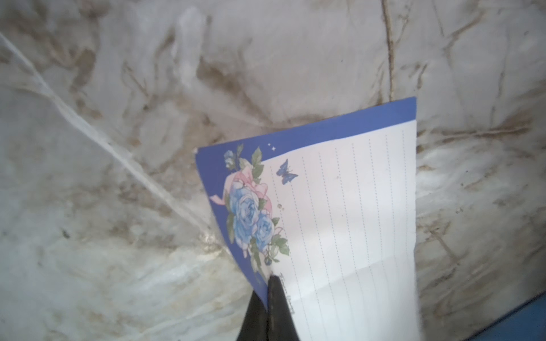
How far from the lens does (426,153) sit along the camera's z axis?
10.7 cm

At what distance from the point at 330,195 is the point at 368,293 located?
0.073 metres

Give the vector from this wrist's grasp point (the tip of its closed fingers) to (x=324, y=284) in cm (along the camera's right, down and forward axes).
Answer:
(3.5, 1.3, 2.6)

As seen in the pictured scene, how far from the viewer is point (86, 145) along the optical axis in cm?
9.4

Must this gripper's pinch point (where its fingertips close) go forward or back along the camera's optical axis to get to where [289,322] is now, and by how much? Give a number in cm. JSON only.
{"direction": "back", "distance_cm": 3.0}

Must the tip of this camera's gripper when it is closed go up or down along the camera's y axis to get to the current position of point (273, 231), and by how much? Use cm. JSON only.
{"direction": "up", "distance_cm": 2.2}

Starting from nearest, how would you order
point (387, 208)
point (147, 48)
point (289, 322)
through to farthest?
1. point (289, 322)
2. point (147, 48)
3. point (387, 208)

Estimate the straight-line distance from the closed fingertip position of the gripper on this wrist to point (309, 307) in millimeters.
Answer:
49

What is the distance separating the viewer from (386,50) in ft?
0.304

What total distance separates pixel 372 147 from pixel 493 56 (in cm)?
7.1

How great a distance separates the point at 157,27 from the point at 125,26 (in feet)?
0.044

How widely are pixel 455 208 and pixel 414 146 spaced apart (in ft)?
0.163

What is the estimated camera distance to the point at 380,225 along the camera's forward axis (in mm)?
116

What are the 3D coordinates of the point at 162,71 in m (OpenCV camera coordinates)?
(-0.050, -0.046, 0.089)

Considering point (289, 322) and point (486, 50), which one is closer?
point (289, 322)

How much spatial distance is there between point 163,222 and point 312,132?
9.3cm

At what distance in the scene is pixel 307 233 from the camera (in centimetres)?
11.2

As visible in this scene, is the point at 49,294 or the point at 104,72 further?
the point at 49,294

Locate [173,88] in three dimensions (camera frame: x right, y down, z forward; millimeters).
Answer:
(-46, -40, 91)

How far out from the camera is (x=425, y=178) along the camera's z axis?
11.0 centimetres

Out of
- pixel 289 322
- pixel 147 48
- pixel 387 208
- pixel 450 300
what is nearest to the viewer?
pixel 289 322

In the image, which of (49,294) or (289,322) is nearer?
(289,322)

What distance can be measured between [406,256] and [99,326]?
0.202 meters

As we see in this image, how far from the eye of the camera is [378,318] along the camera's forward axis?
0.134 m

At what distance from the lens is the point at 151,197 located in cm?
10.3

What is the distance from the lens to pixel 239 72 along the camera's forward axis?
0.091 m

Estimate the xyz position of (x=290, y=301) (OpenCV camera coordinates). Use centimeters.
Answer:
(1.3, 7.3, 12.1)
